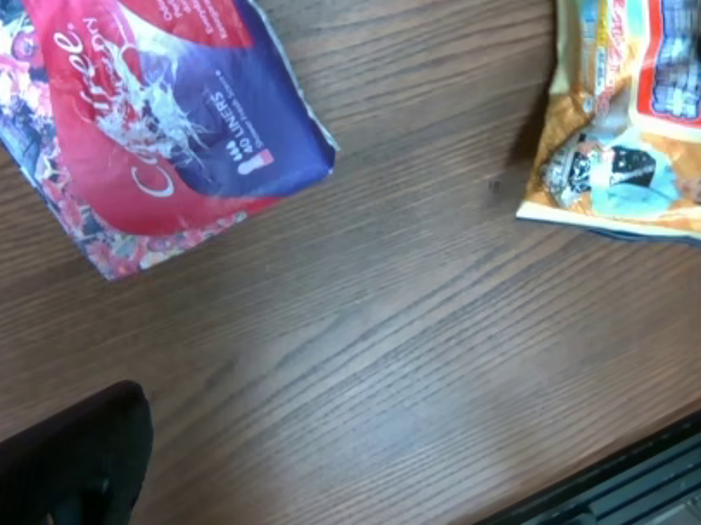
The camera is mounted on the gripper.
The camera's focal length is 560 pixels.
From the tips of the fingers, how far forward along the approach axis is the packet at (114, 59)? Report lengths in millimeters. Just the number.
163
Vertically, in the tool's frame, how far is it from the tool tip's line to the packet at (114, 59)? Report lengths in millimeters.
29 up
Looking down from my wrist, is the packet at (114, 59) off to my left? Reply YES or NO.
YES
